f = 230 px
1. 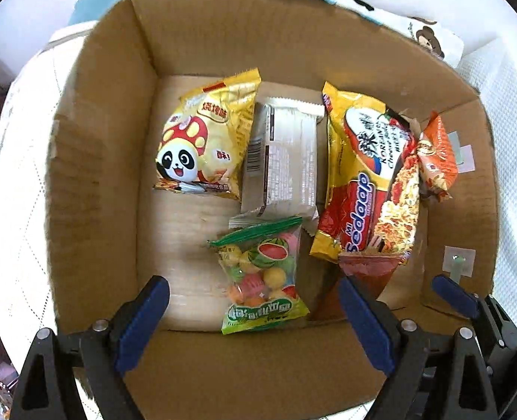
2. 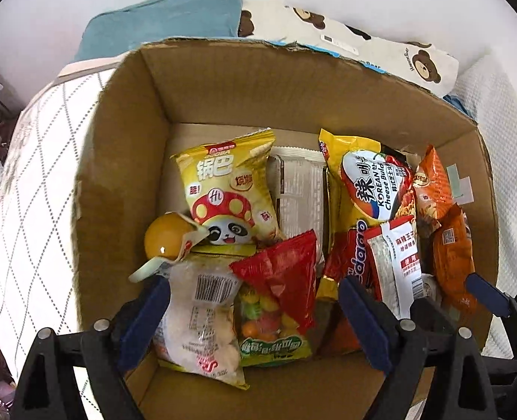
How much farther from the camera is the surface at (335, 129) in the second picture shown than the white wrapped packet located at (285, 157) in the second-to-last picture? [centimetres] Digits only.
5.1

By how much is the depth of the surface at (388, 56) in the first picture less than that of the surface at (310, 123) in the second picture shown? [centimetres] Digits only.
7.8

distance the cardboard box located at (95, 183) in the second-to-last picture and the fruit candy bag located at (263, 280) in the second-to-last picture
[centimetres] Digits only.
13.5

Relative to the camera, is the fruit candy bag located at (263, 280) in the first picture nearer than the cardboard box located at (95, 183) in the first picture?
no

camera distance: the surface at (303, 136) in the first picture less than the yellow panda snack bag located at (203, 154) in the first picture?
no

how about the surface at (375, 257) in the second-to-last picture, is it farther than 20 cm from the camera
no

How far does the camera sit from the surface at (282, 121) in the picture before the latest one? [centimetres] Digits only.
17.0

